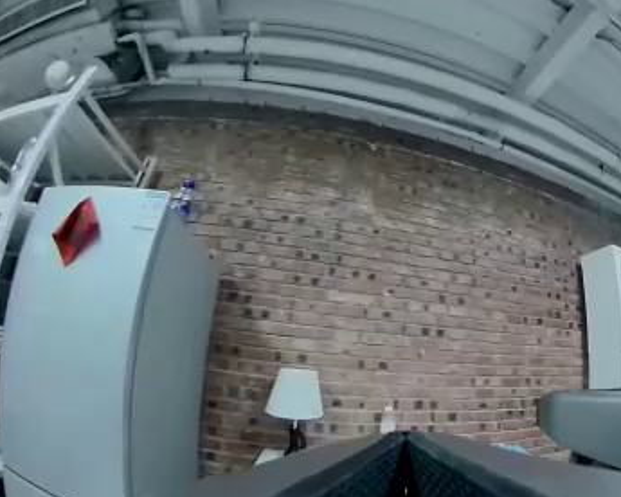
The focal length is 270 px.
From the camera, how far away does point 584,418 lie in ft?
0.192

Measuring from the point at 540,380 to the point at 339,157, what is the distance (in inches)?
65.54

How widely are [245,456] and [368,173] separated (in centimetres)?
147.6

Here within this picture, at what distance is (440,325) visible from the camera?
113.5 cm

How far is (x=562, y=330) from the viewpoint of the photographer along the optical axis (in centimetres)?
106.3

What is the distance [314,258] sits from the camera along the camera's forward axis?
4.222 ft

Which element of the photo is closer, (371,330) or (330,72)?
(371,330)

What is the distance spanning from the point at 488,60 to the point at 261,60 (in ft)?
4.267

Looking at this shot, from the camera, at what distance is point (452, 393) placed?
100.8 cm

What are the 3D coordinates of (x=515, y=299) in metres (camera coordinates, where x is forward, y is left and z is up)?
(1.155, -1.081, -0.249)

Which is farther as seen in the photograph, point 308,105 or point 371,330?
point 308,105

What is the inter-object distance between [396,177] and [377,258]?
0.498 m

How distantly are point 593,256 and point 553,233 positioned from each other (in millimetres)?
303

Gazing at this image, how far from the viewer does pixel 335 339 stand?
1.143 metres

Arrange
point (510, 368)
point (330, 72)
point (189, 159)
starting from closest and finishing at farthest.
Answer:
point (510, 368)
point (330, 72)
point (189, 159)

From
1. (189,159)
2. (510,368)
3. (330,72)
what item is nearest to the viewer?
(510,368)

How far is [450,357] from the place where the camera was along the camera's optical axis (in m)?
1.073

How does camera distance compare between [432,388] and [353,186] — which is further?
[353,186]

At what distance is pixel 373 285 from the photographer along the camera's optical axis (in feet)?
4.020

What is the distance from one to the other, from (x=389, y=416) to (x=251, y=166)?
139.0cm

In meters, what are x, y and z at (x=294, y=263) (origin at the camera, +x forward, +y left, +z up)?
(1.281, 0.075, -0.069)

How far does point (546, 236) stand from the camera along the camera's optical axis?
50.88 inches

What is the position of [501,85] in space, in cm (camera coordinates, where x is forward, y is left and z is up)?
(138.9, -113.1, 113.4)
